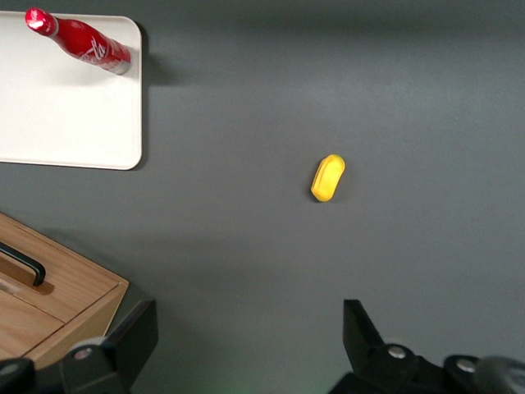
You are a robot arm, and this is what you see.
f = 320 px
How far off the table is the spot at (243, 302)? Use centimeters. Its height is 0.0 centimeters.
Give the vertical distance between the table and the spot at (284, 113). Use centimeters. Its height is 0.0 centimeters.
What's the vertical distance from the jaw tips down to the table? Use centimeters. The tips are 43.5 centimeters up.
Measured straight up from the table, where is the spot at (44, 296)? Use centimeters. Its height is 14.1 centimeters.
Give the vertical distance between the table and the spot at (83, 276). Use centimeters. Its height is 5.2 centimeters.
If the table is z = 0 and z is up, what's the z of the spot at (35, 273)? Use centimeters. It's 13.5 centimeters up.
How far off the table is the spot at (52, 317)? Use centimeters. It's 16.6 centimeters up.
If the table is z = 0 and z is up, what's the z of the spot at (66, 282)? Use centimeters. Its height is 8.9 centimeters.
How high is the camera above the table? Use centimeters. The camera is at 57.9 centimeters.
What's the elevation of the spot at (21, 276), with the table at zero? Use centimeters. It's 12.9 centimeters up.
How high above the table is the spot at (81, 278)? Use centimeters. It's 5.9 centimeters up.
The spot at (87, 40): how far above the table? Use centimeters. It's 11.9 centimeters up.
